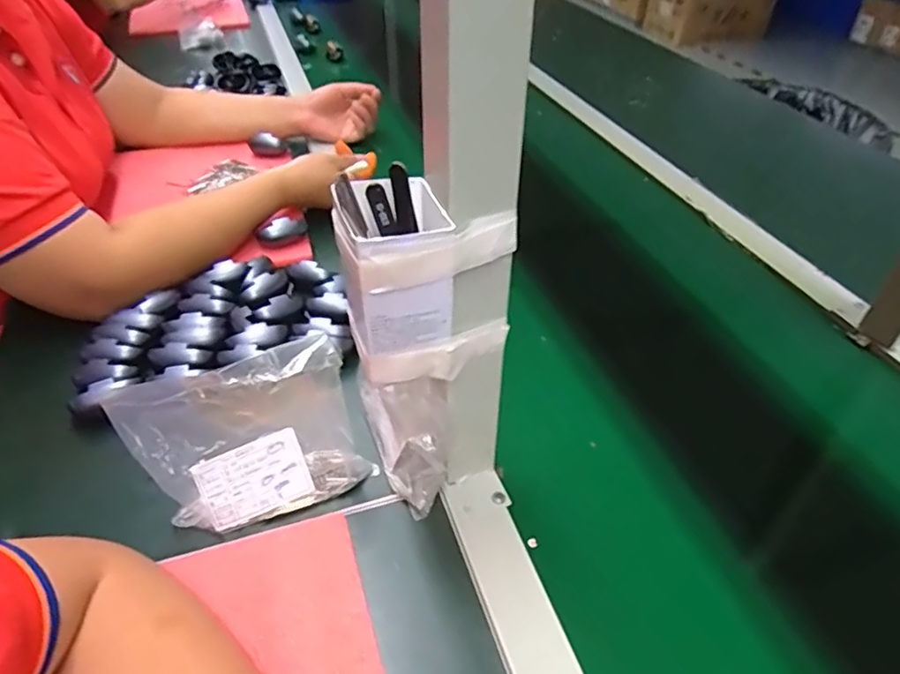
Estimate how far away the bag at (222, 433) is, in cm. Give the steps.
Edges: (114, 430), (342, 361)
Physical size ≈ 16.3 cm
Size in pixels = √((342 - 114)² + (430 - 361)²) = 238 px
Focal length ≈ 590 px
Depth = focal length × physical size / size in pixels = 590 × 16.3 / 238 = 40.4 cm
